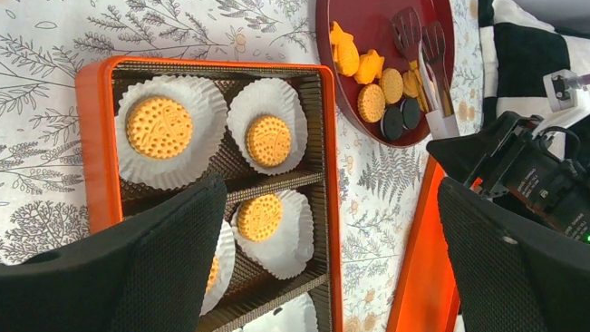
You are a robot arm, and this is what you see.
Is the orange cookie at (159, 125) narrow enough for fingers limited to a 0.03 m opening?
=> No
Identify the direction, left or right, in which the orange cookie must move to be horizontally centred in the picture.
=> Right
